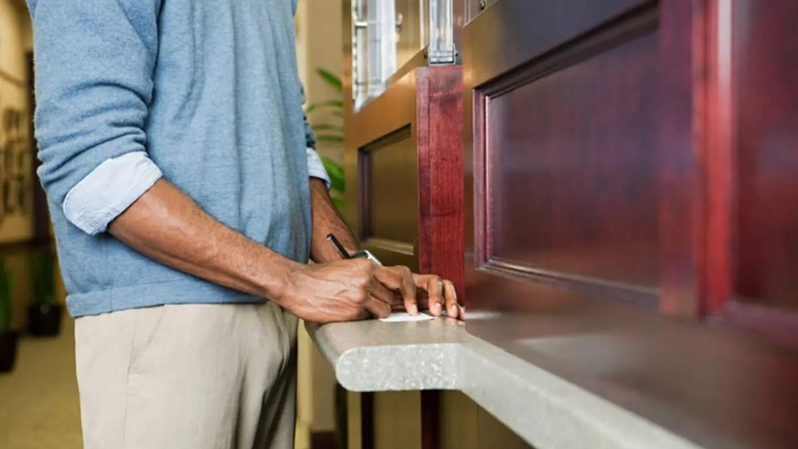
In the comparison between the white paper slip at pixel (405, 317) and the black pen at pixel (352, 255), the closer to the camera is the white paper slip.
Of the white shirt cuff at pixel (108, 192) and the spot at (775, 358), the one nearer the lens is the spot at (775, 358).
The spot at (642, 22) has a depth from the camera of one hundred fifteen centimetres.
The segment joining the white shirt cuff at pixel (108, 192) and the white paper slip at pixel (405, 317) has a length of forty-one centimetres.
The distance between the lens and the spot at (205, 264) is one hundred sixty-eight centimetres.
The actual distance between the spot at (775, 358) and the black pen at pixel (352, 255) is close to one hundred two centimetres.
